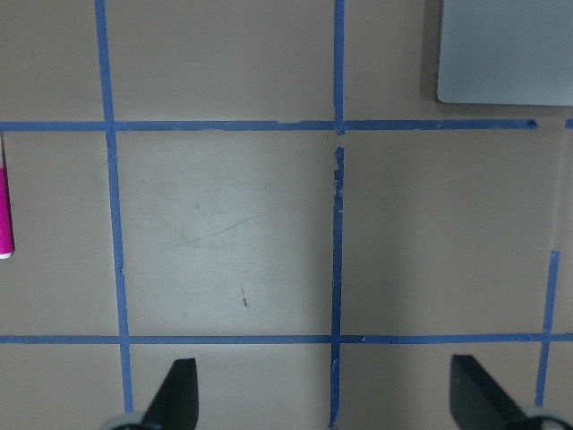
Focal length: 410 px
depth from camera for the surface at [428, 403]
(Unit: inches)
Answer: About 19.3 in.
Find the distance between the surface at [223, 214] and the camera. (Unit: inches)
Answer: About 17.7 in.
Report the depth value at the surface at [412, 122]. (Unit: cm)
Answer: About 43.2 cm.
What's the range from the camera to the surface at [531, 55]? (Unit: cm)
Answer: About 41.6 cm.
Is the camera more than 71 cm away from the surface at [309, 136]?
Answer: No.
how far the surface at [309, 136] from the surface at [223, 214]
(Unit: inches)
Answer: About 4.9 in.
